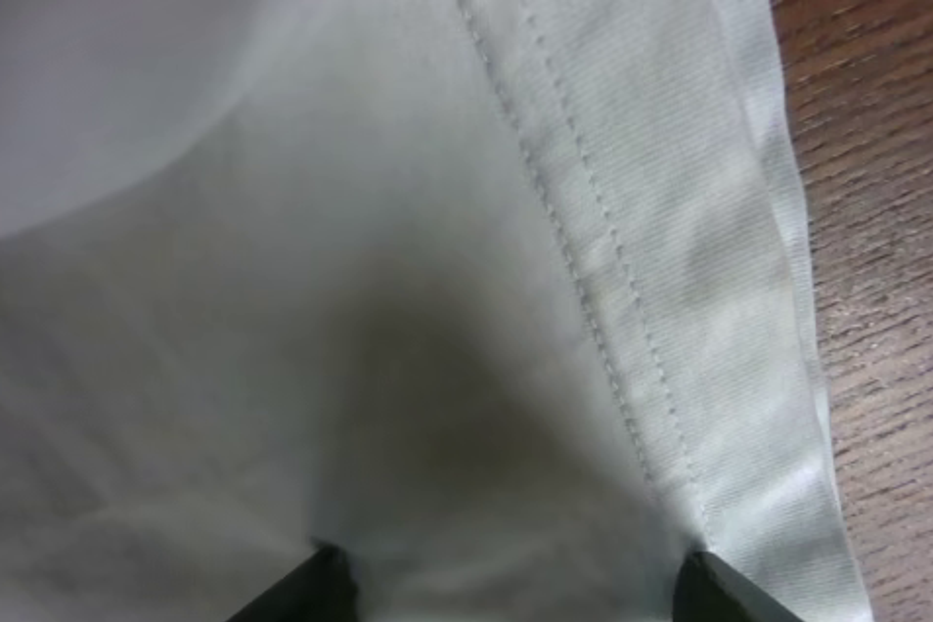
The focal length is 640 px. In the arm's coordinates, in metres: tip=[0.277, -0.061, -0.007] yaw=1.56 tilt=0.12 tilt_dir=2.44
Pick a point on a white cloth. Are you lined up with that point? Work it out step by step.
White cloth: pixel (351, 261)
Where the gripper would land: (510, 580)
Gap right in the image ≈ -0.021 m
Gap up in the image ≈ 0.049 m
Image right, in the arm's axes = (cos(yaw), sin(yaw)) = (cos(1.56), sin(1.56)) = (0.011, 1.000)
Image up, in the arm's axes = (-sin(yaw), cos(yaw)) = (-1.000, 0.011)
Move = gap right · image right + gap up · image up = -0.021 · (0.011, 1.000) + 0.049 · (-1.000, 0.011) = (-0.049, -0.020) m
Goal = tip + move = (0.277, -0.061) + (-0.049, -0.020) = (0.228, -0.081) m
Length of the move = √((-0.049)² + (-0.020)²) = 0.053 m
Lined up (within 0.02 m)? 0.053 ≥ 0.02, so no
